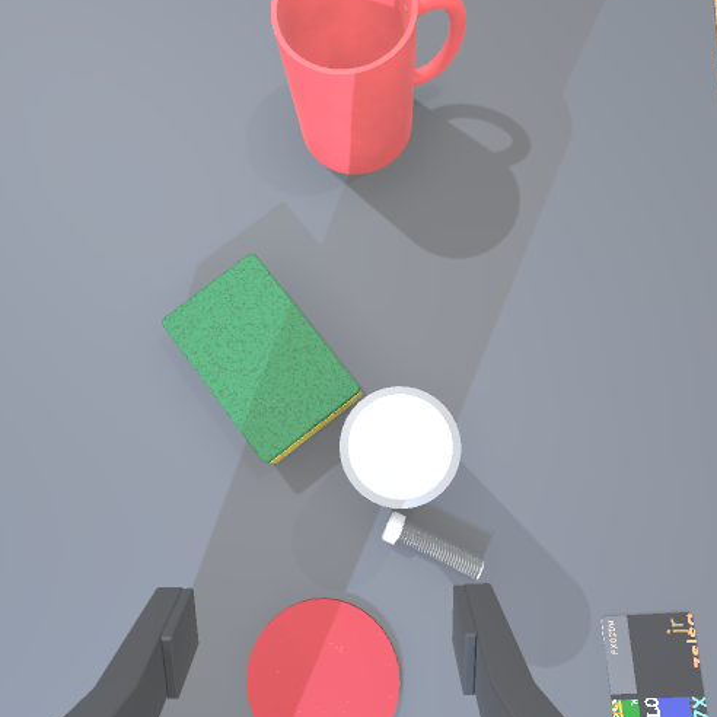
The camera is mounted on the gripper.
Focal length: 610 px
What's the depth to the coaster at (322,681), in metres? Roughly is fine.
0.37 metres
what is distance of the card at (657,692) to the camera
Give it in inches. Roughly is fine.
14 inches
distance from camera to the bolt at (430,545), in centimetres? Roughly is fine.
37 centimetres
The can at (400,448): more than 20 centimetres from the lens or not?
yes
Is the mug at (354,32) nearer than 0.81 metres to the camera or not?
yes
